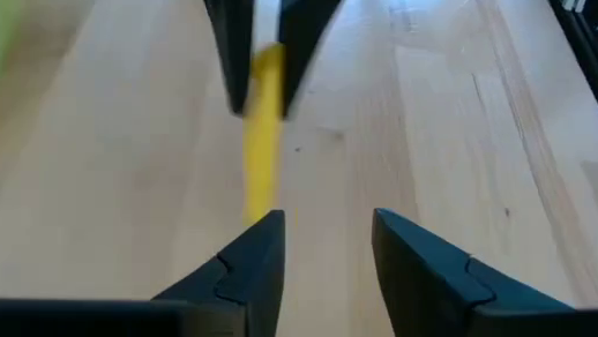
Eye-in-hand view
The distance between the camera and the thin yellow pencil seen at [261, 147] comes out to 15.7 cm.
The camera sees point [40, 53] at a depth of 23.0 cm.
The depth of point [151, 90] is 23.6 cm.
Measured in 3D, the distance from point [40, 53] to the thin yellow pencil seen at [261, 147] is 18.0 cm.
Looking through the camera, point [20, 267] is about 17.1 cm away.
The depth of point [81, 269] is 17.7 cm.
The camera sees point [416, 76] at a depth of 29.8 cm.
